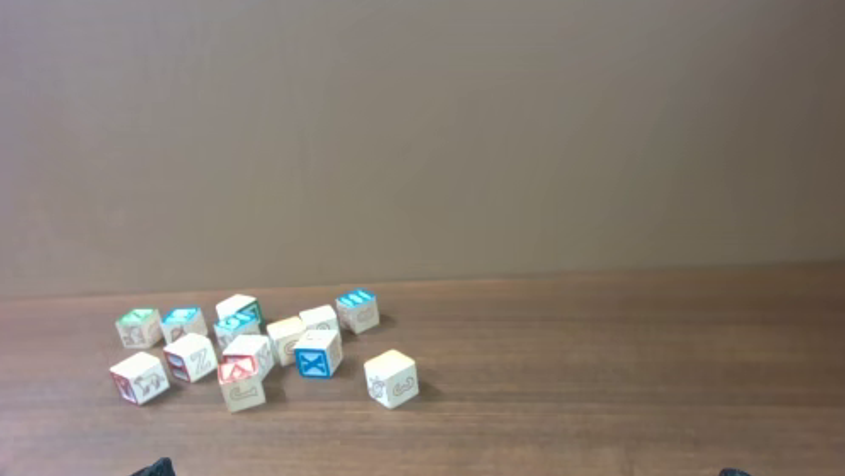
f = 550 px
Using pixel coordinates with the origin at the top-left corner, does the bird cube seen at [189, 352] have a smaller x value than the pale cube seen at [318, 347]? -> Yes.
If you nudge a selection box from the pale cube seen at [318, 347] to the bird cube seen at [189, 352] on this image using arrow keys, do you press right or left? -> Left.
